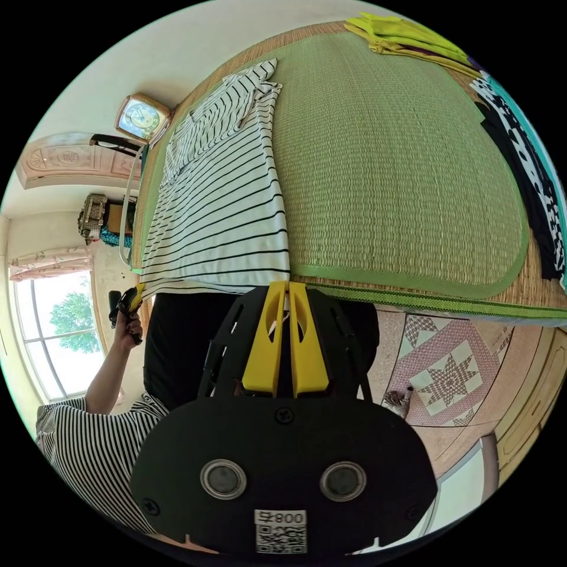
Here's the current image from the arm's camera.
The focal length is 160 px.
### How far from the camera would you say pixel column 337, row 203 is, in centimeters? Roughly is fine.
16 cm.

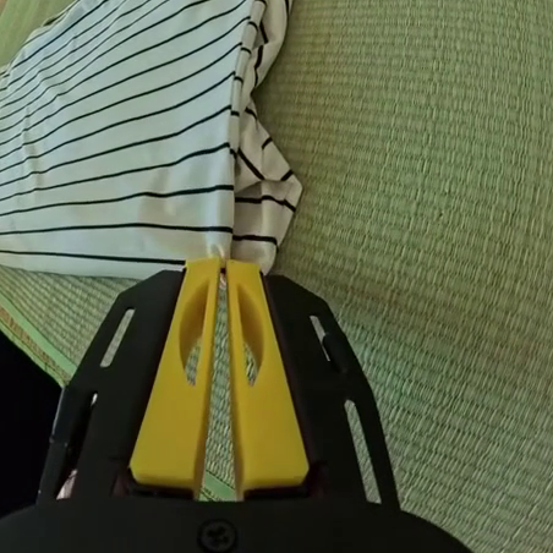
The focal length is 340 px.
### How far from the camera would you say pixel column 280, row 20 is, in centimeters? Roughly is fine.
19 cm.

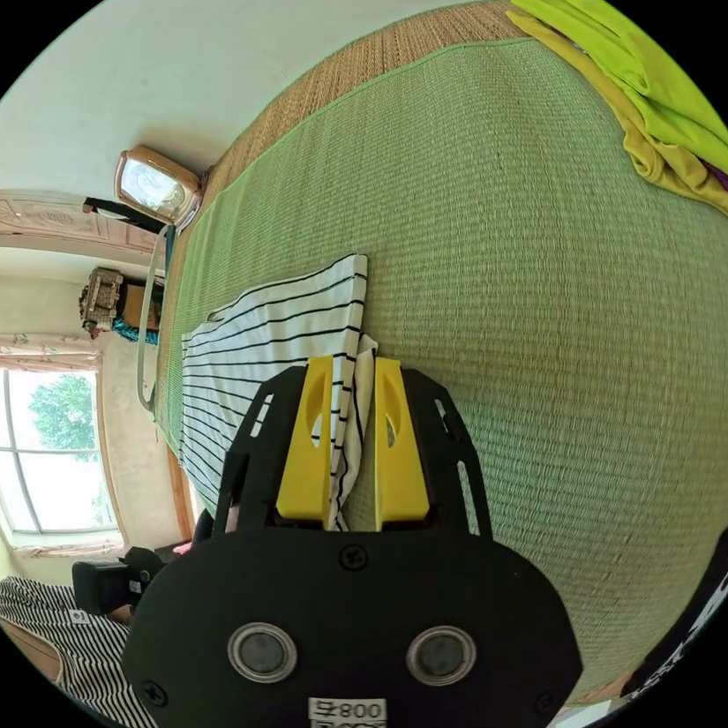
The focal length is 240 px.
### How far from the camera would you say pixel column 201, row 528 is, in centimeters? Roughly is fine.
40 cm.

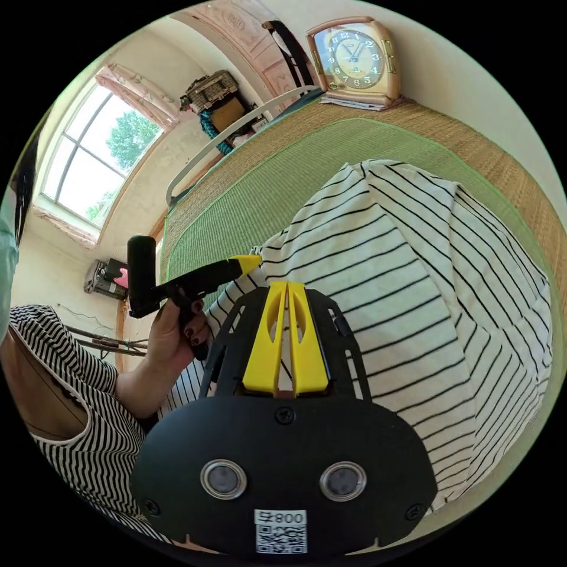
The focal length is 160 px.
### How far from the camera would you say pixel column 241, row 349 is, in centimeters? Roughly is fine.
7 cm.

